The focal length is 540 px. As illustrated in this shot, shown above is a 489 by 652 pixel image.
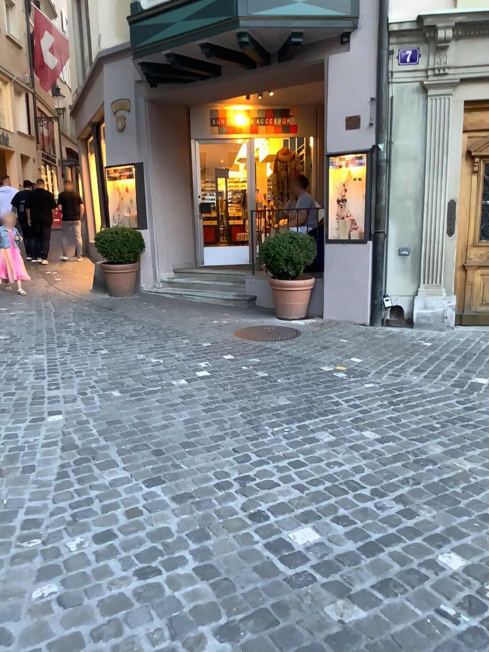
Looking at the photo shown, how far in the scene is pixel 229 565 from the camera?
199 cm

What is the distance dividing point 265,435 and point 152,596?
4.81ft

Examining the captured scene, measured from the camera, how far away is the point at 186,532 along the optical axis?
2207 mm

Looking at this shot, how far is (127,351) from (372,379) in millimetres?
2194

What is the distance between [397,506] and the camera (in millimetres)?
2416

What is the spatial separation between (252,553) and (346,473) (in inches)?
32.7

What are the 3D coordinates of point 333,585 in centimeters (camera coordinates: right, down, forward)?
(31, 93, 189)

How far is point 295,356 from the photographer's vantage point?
4.96 meters

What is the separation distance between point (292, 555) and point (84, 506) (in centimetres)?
96

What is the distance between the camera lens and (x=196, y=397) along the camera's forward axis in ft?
12.6

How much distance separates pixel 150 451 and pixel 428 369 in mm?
2666

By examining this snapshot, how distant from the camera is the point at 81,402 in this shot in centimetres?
371

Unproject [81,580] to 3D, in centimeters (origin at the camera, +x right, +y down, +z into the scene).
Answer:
(-57, 93, 192)

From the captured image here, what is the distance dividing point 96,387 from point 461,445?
251 cm

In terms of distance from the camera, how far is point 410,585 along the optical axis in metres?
1.89

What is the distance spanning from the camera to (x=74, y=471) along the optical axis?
2740 mm

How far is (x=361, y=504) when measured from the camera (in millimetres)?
2436

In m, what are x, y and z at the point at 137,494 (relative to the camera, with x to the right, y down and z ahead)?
(-0.49, 0.81, 2.51)
